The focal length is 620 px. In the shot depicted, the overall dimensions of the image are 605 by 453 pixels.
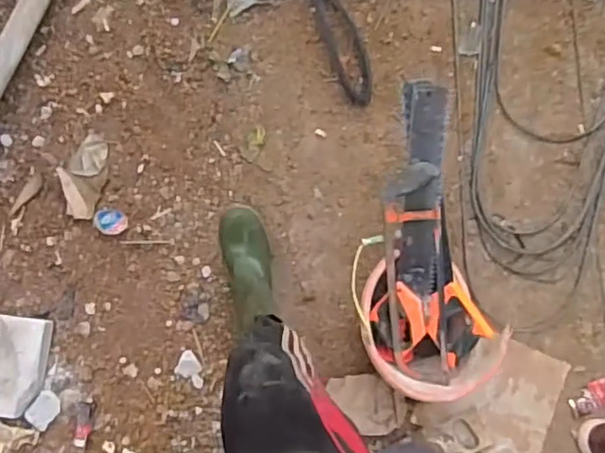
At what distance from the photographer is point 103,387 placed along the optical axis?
4.212 ft

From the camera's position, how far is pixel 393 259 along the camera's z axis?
122.9cm

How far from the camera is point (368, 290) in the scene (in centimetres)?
121.8

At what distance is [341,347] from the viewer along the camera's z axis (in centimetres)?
137.3

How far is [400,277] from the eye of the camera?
4.067ft

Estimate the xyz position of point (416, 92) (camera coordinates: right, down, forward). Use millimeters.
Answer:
(202, -243, 1140)

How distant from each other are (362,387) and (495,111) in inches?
27.54

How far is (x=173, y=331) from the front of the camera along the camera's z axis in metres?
1.325

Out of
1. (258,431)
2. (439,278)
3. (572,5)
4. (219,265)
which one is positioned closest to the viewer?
(258,431)

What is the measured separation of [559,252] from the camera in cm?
143.5

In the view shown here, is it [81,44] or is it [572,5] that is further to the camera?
[572,5]

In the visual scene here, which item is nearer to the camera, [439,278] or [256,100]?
[439,278]

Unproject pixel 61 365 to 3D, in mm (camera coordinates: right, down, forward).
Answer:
(-509, 292, 1273)

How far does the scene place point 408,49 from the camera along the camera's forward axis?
147.3 centimetres

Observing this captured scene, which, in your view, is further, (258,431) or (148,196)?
(148,196)

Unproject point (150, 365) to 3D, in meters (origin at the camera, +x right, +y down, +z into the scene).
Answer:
(-0.327, 0.296, 1.308)

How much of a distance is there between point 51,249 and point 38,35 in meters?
0.492

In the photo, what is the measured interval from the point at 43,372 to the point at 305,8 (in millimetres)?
993

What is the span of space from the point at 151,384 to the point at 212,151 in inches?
20.69

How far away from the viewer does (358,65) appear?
1.439 meters

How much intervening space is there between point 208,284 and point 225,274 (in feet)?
0.147

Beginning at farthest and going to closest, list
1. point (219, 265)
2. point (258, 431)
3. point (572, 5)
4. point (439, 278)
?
point (572, 5)
point (219, 265)
point (439, 278)
point (258, 431)

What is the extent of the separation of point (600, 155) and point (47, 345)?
129.8cm
